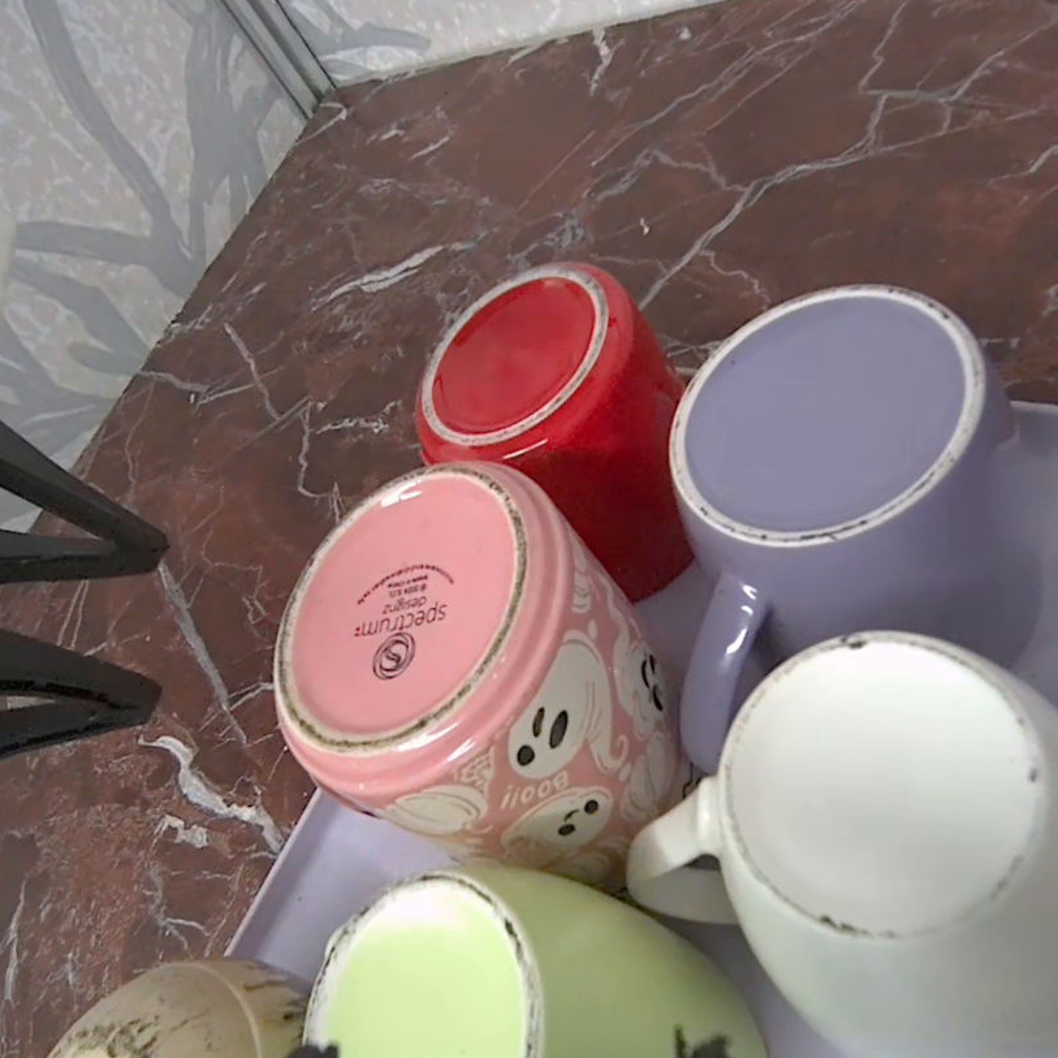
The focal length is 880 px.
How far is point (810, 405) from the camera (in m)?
0.22
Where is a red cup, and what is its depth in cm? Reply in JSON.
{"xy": [547, 384], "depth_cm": 27.3}
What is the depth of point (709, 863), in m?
0.20
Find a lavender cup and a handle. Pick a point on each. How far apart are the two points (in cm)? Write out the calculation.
Lavender cup: at (851, 465), depth ≈ 20.3 cm
Handle: at (738, 605), depth ≈ 21.9 cm
Gap in the image plane ≈ 3.8 cm
Depth gap = 21.9 - 20.3 = 1.6 cm
Distance = √(gap in the image plane² + depth gap²) = √(3.8² + 1.6²) = 4.1 cm
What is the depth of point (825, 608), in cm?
21.0
